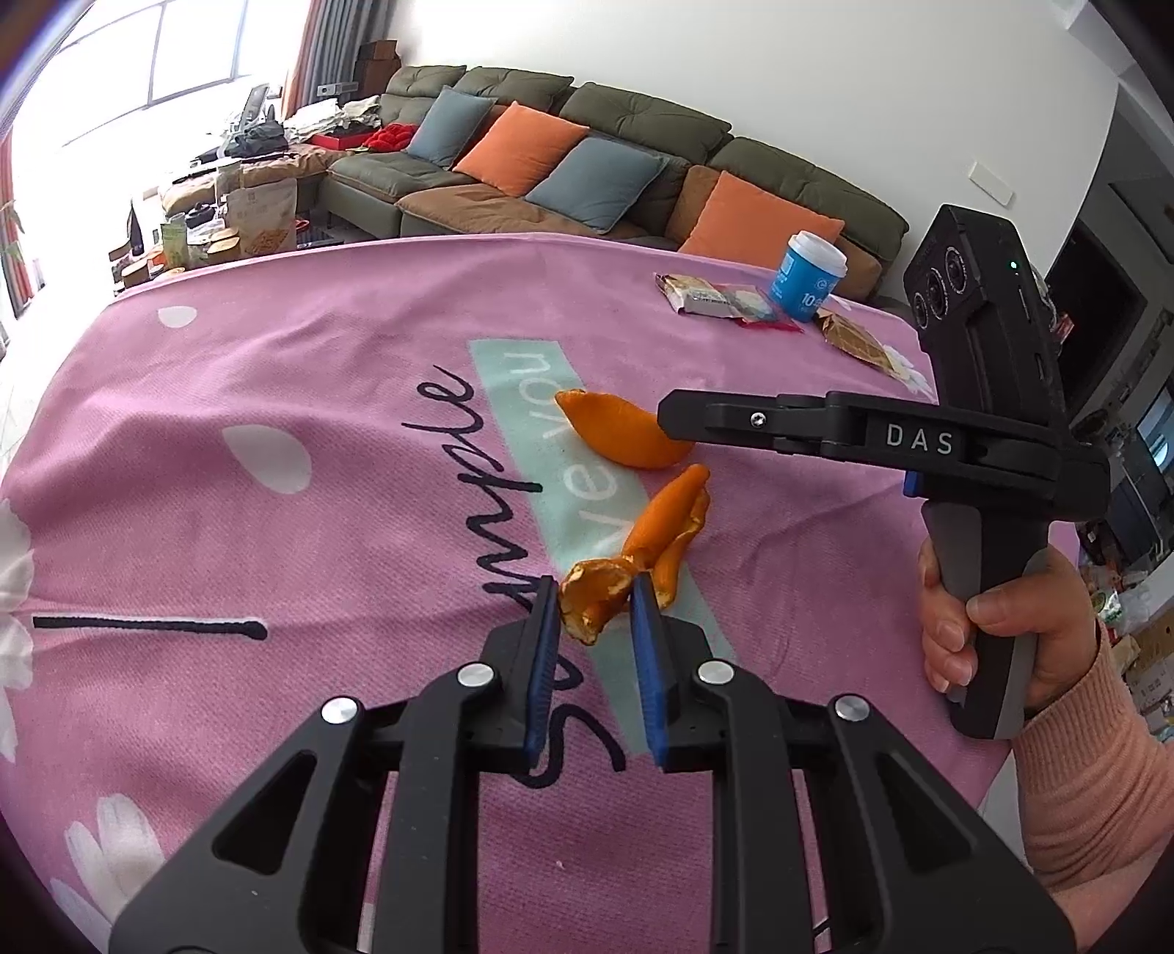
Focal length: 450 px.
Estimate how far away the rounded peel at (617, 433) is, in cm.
17.7
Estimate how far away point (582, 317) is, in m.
0.243
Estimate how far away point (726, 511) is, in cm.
17.7
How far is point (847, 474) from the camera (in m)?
0.224
